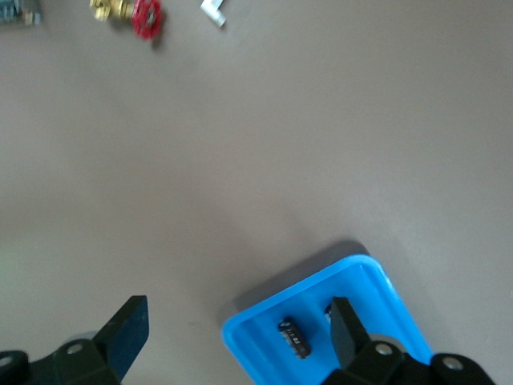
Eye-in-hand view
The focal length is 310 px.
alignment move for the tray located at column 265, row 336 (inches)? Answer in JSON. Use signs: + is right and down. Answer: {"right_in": 0.8, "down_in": 7.8}
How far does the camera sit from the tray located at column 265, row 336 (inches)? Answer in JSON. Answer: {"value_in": 19.9}
